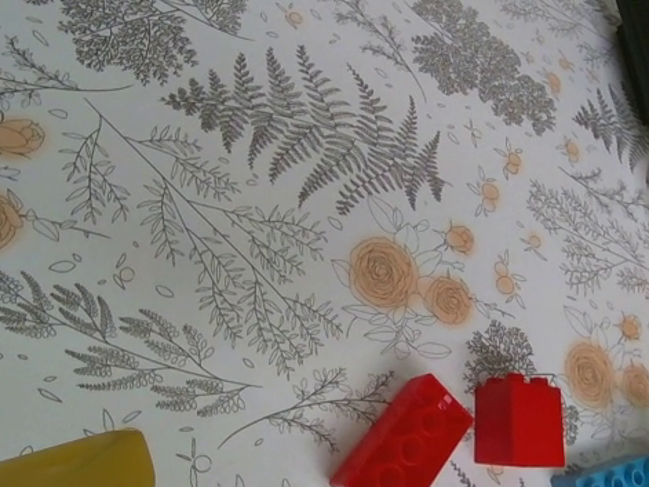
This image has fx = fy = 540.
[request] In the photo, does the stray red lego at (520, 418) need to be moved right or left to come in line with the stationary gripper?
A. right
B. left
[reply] B. left
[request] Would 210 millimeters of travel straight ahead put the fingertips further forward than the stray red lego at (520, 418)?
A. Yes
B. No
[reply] A. Yes
